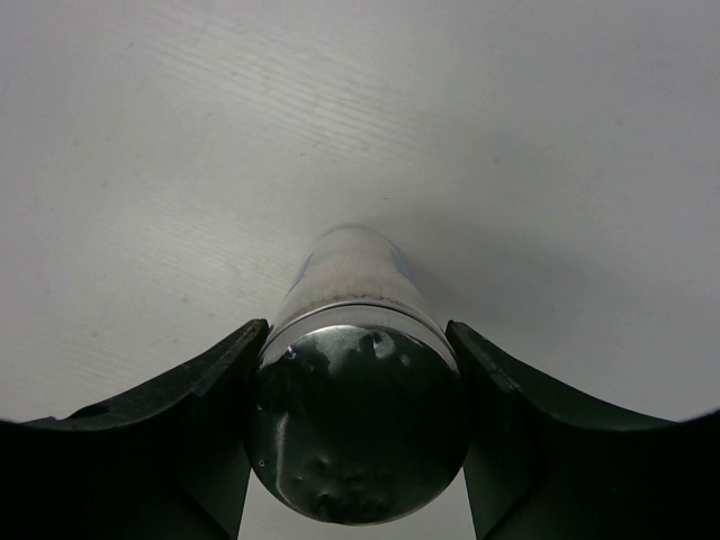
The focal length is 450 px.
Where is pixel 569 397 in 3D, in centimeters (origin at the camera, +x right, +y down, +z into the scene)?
(4.0, 2.4, 8.1)

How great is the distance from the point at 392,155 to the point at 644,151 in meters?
0.136

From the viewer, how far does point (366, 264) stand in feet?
0.501

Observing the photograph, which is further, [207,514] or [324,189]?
[324,189]

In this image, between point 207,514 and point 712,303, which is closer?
point 207,514

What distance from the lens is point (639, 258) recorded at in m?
0.250

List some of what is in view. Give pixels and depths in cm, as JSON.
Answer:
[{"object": "silver-capped bottle", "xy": [358, 432], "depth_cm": 9.8}]

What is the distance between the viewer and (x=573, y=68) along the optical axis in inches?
8.96

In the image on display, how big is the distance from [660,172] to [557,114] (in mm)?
67

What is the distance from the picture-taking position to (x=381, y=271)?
150 mm

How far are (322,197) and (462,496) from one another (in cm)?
21.1

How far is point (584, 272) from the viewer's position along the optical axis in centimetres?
25.2

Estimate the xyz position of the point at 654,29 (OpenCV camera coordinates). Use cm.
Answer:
(15.2, -12.2, 22.4)

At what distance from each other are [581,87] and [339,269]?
0.177 meters

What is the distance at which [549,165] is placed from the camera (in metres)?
0.239

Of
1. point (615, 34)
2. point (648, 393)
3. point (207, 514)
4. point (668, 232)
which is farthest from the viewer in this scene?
point (648, 393)

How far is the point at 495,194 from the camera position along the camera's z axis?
24.2cm

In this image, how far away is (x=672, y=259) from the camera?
0.821 ft
